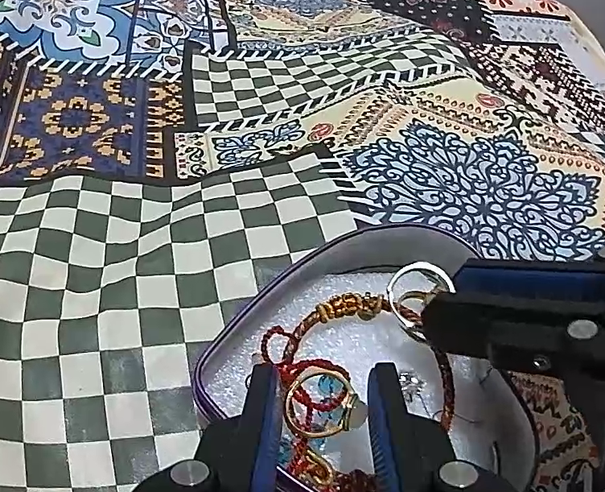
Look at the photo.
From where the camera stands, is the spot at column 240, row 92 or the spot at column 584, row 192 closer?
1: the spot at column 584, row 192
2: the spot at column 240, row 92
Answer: 1
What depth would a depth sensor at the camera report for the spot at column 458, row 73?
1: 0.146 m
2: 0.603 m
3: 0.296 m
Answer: 3
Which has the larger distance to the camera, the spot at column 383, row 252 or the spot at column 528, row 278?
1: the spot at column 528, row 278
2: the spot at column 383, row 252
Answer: 2
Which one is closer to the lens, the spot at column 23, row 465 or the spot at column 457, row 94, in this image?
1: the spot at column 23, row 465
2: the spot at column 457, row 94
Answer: 1
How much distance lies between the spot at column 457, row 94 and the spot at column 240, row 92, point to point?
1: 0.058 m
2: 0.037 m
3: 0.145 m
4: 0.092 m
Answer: 3
